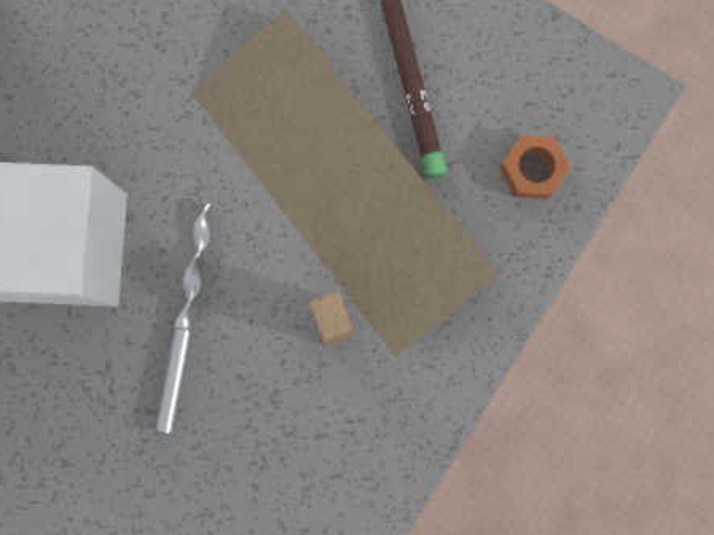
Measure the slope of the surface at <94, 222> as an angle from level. About 89°
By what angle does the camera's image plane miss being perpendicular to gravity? About 6°
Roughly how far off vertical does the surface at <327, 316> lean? About 90°
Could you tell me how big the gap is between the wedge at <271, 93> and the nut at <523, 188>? About 1.2 inches
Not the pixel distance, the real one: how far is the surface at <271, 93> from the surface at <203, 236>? About 2.8 inches
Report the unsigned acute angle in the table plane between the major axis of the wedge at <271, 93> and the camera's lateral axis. About 52°
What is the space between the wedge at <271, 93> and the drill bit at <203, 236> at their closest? About 0.9 inches
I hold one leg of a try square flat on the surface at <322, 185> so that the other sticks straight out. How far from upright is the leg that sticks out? About 20°
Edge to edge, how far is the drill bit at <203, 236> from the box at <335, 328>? About 2.0 inches
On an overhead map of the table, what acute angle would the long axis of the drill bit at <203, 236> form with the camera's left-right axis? About 81°
